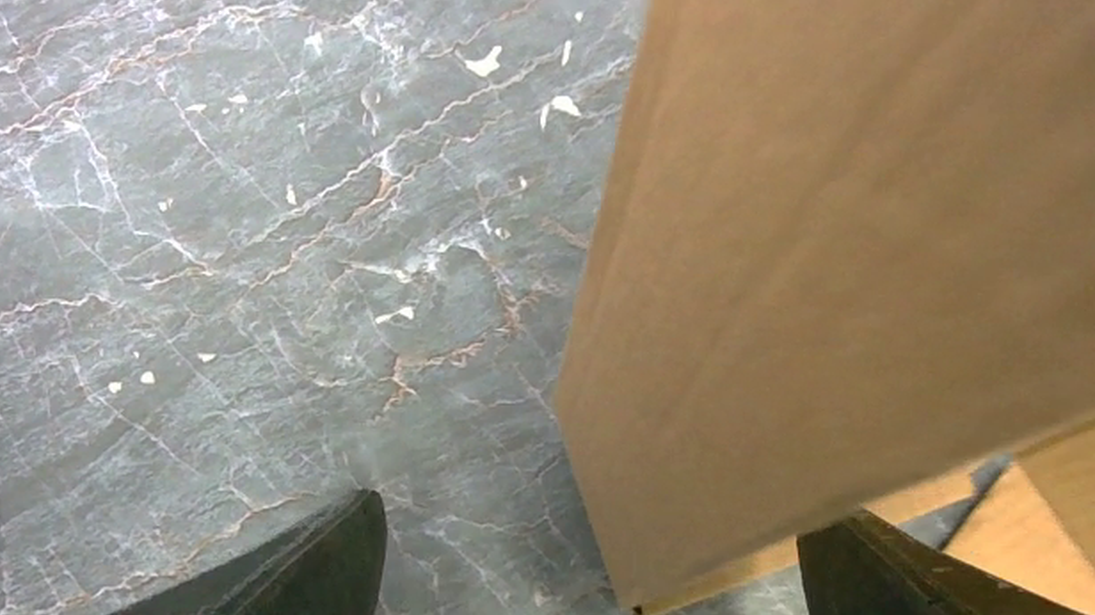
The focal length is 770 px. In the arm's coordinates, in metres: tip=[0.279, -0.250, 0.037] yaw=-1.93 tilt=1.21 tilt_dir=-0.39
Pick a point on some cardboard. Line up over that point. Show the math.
Cardboard: at (1071, 205)
Spot straight below the gripper: (582, 522)
Error right in the image ≈ 0.020 m
Error up in the image ≈ -0.004 m
Image right, in the arm's axes = (cos(yaw), sin(yaw)) = (cos(-1.93), sin(-1.93)) = (-0.352, -0.936)
Image up, in the arm's axes = (-sin(yaw), cos(yaw)) = (0.936, -0.352)
Move = error right × image right + error up × image up = 0.020 × (-0.352, -0.936) + (-0.004) × (0.936, -0.352) = (-0.011, -0.017) m
Target = tip + move = (0.279, -0.250) + (-0.011, -0.017) = (0.268, -0.267) m
Length of the move = √((-0.011)² + (-0.017)²) = 0.02025 m
Lined up before the move (within 0.02 m)? 0.02025 ≥ 0.02, so no
